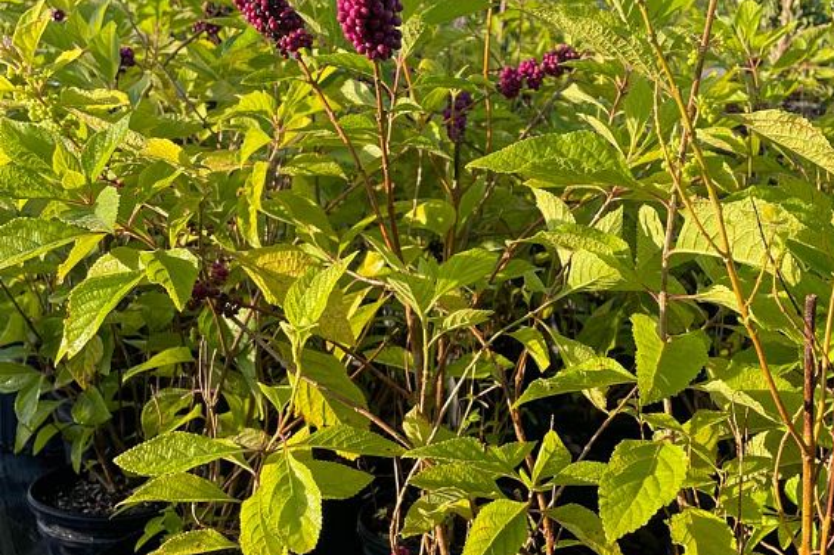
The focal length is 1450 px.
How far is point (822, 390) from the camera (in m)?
1.241
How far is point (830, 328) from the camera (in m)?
1.222
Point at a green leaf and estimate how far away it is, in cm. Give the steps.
Location: (561, 161)
Endpoints: (474, 158), (626, 166)
Apparent span = √((626 - 474)² + (166 - 158)²) = 152 px
True span ≈ 12.8 cm
Distance from the camera = focal length × true span / apparent span = 1450 × 12.8 / 152 = 122.1 cm
